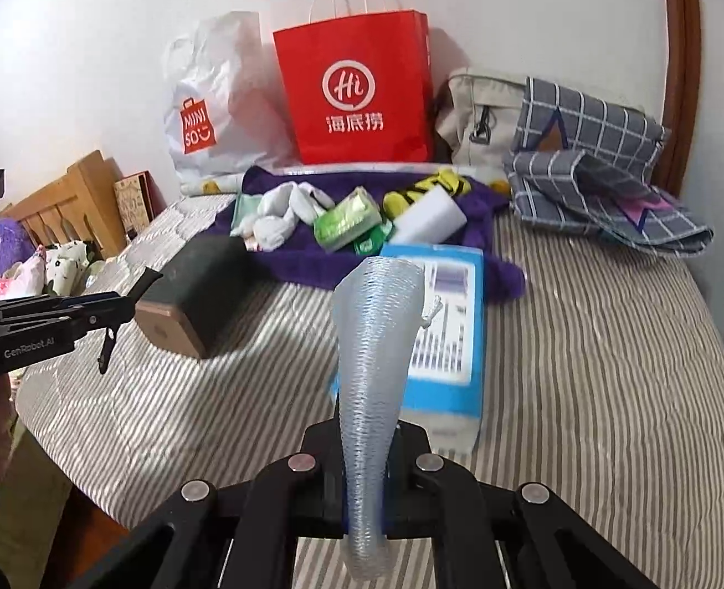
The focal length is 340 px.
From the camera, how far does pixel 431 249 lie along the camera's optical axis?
11.09 inches

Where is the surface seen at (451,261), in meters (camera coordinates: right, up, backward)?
(0.072, 0.027, -0.267)

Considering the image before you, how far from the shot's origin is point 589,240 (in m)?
0.367

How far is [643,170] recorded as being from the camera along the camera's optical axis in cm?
38.0

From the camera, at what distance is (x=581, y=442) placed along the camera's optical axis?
19.6cm

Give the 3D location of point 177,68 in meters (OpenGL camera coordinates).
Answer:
(-0.333, 0.413, -0.449)

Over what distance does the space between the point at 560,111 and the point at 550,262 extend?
0.224 m

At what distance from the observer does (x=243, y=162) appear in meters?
0.553

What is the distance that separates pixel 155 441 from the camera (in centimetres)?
23.6

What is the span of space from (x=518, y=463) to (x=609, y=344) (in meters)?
0.155

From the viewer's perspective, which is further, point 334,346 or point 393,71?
point 393,71

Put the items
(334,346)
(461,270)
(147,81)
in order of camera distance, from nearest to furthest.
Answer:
1. (461,270)
2. (334,346)
3. (147,81)

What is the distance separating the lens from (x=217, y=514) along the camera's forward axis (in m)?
0.061

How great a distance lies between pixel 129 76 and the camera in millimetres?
598

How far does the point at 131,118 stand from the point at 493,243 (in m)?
0.951

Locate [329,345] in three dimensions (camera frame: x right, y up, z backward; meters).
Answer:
(-0.028, -0.045, -0.297)

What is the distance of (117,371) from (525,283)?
433mm

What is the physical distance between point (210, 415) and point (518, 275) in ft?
0.988

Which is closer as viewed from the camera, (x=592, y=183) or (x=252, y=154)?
(x=592, y=183)

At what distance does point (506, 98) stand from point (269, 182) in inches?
15.36

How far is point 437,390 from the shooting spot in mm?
184

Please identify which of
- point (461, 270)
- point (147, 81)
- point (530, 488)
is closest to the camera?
point (530, 488)
